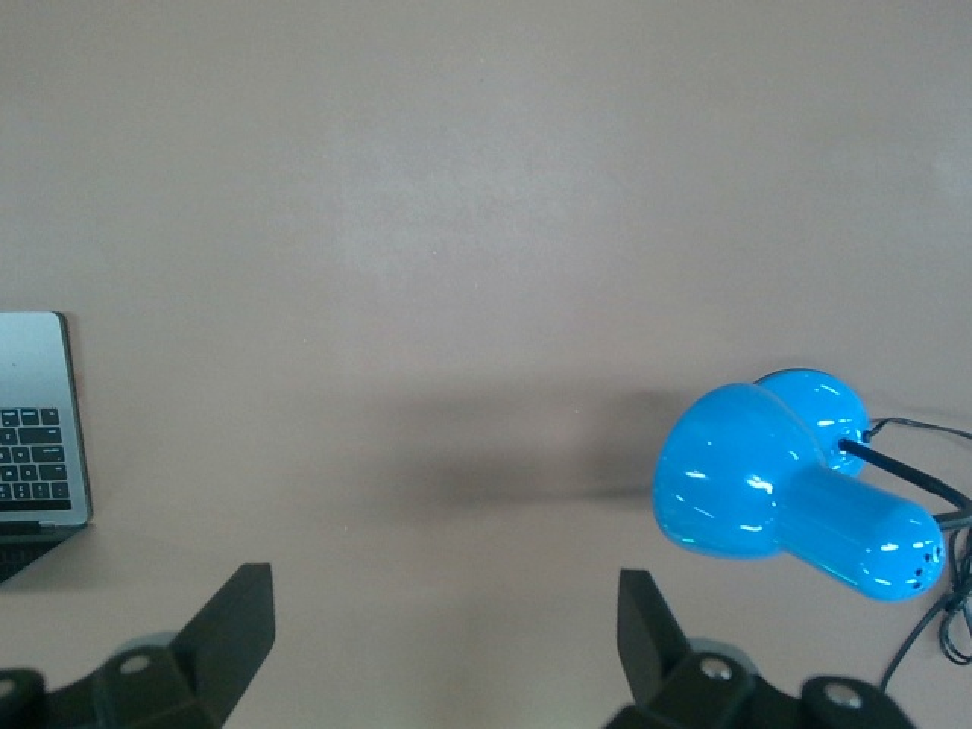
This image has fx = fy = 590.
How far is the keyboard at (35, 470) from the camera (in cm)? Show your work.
Real span ≈ 10.4 cm
Edge pixels: (35, 407), (35, 511)
Span in pixels = 511 - 407 = 104 px
Distance = focal length · real span / span in pixels = 590 · 10.4 / 104 = 59.0 cm
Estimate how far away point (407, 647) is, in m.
0.606
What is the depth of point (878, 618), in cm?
59.9
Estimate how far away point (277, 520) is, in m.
0.585
